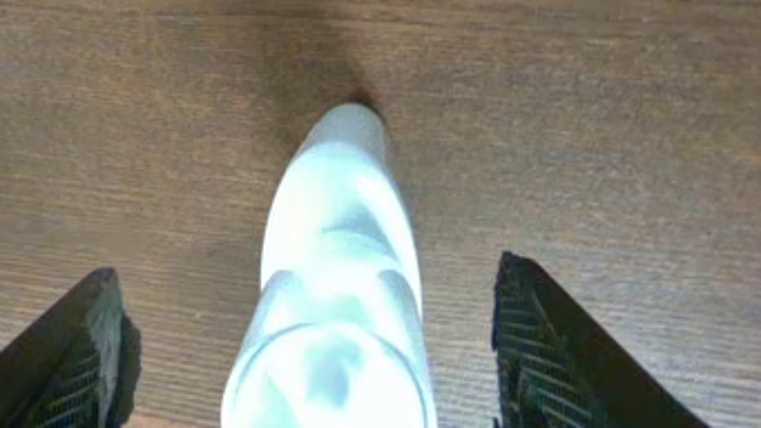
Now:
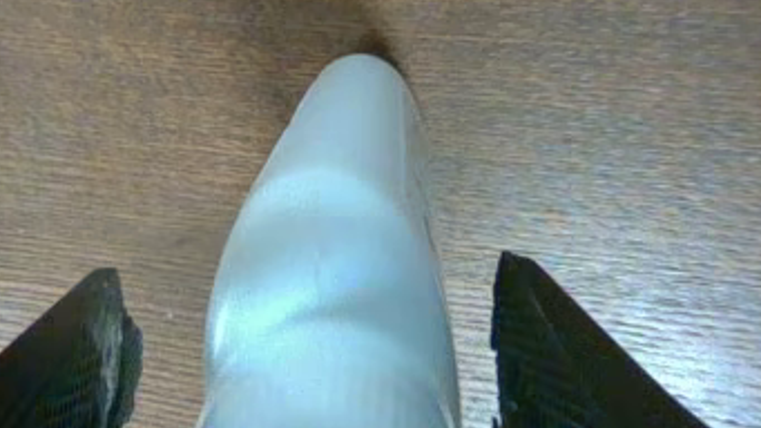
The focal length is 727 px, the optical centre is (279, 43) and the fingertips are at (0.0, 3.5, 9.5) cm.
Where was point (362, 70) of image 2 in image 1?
[353, 114]
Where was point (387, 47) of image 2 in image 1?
[370, 100]
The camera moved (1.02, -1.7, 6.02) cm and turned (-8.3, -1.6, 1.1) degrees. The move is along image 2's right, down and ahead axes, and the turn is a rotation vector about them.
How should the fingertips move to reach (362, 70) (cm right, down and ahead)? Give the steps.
Same point in image 1: (353, 114)
Lens distortion: small
Without the rotation = (353, 114) rotated by (8.3, 1.6, -1.1) degrees = (374, 7)
Parallax in y = 7 - 70 = -63 px
Pixels from centre = 7 - 43 = -36 px
Depth = (focal length * move down - pixels from centre * move ahead) / parallax = (727 * (-1.7) - (-36) * 6.02) / (-63) = (-1235.9 - (-216.72)) / (-63) = -1019.18 / (-63) = 16.2 cm
Right of the camera = (x - centre x) * depth / focal length = (362 - 279) * 16.2 / 727 = 1.8 cm
Down from the camera = (y - centre y) * depth / focal length = (70 - 43) * 16.2 / 727 = 0.6 cm
From the fingertips = (right, down, depth) - fingertips = (1.8, 0.6, 16.2) - (0.0, 3.5, 9.5) = (1.8, -2.9, 6.7) cm
Would the fingertips close on that exact spot? no
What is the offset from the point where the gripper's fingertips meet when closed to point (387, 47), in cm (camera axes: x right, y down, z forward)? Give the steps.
Same point in image 1: (370, 100)
Lens distortion: small
Without the rotation = (370, 100) rotated by (8.3, 1.6, -1.1) degrees = (391, -7)
Parallax in y = -7 - 47 = -54 px
Pixels from centre = -7 - 43 = -50 px
Depth = (focal length * move down - pixels from centre * move ahead) / parallax = (727 * (-1.7) - (-50) * 6.02) / (-54) = (-1235.9 - (-301)) / (-54) = -934.9 / (-54) = 17.3 cm
Right of the camera = (x - centre x) * depth / focal length = (387 - 279) * 17.3 / 727 = 2.6 cm
Down from the camera = (y - centre y) * depth / focal length = (47 - 43) * 17.3 / 727 = 0.1 cm
From the fingertips = (right, down, depth) - fingertips = (2.6, 0.1, 17.3) - (0.0, 3.5, 9.5) = (2.6, -3.4, 7.8) cm
Would the fingertips close on that exact spot? no
